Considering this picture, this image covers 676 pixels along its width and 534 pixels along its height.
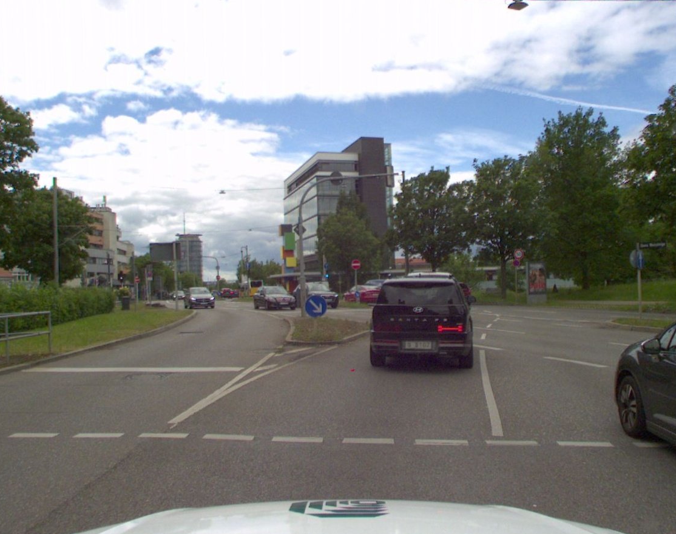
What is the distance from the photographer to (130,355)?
45.8 feet

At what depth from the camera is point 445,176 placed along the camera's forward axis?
44.1 meters

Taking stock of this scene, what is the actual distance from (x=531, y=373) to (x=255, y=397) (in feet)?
16.9

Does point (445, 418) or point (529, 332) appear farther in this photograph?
point (529, 332)

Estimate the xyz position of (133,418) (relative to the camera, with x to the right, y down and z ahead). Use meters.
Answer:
(-2.48, 1.81, 7.05)

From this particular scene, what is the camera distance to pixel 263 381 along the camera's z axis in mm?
9746

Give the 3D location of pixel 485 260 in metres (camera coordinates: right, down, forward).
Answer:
(10.30, -0.43, 41.47)

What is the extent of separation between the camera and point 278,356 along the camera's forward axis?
43.6 feet

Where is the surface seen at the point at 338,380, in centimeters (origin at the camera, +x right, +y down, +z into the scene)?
(0, 190, 997)

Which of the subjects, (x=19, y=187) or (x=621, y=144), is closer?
(x=19, y=187)

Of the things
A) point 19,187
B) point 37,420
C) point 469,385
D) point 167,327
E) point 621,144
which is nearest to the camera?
point 37,420

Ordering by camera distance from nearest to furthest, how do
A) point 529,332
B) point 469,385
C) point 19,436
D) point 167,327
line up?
point 19,436 < point 469,385 < point 529,332 < point 167,327

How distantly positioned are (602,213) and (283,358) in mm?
32850

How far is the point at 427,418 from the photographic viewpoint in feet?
22.7

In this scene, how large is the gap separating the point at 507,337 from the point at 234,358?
841cm

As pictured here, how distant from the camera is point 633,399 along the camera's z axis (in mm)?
5897

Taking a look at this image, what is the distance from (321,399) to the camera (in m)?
8.09

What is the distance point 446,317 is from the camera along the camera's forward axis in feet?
32.2

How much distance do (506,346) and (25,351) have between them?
12011 millimetres

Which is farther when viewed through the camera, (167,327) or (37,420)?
(167,327)

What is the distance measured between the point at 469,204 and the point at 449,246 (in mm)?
5283

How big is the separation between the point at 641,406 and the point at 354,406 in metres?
3.40

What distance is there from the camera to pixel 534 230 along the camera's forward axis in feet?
123
